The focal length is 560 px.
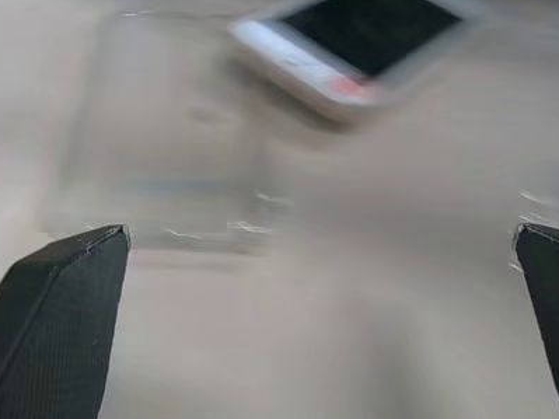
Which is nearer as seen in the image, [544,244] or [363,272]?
[544,244]

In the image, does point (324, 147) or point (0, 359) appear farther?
point (324, 147)

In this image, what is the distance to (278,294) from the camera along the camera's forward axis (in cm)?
13.5

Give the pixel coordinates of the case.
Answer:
(160, 132)

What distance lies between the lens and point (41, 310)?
6.6 cm

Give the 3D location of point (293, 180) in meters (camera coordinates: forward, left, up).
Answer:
(0.166, -0.004, 0.009)

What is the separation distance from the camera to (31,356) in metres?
0.063

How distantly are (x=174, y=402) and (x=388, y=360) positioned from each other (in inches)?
1.94

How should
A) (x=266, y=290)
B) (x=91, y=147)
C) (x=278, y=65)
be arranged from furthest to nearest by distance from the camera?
1. (x=278, y=65)
2. (x=91, y=147)
3. (x=266, y=290)

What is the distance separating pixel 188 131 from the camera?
17.5 centimetres

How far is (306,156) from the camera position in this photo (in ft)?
0.571

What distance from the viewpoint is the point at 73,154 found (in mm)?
160

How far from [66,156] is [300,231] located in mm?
71

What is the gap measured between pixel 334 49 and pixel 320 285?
10.3 centimetres

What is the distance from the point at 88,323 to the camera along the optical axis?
0.080 meters

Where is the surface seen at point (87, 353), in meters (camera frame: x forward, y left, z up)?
(0.079, 0.028, -0.021)

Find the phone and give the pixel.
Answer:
(363, 31)

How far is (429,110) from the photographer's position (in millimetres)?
197
